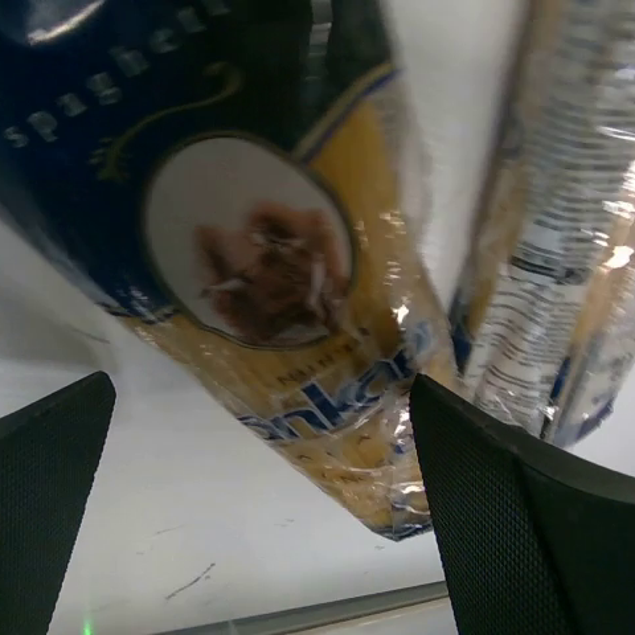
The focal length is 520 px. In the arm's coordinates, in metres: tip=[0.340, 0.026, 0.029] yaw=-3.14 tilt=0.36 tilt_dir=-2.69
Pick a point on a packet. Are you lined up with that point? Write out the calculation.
Packet: pixel (584, 248)
Spot straight below the gripper: (258, 380)
Error right in the picture ≈ 0.085 m
Error up in the picture ≈ 0.038 m
Picture right, in the arm's axes = (cos(yaw), sin(yaw)) = (cos(-3.14), sin(-3.14)) = (-1.000, -0.002)
Picture up, in the arm's axes = (-sin(yaw), cos(yaw)) = (0.002, -1.000)
Move = error right × picture right + error up × picture up = 0.085 × (-1.000, -0.002) + 0.038 × (0.002, -1.000) = (-0.085, -0.038) m
Target = tip + move = (0.340, 0.026) + (-0.085, -0.038) = (0.255, -0.012) m
Length of the move = √((-0.085)² + (-0.038)²) = 0.093 m
Lined up (within 0.02 m)? 0.093 ≥ 0.02, so no
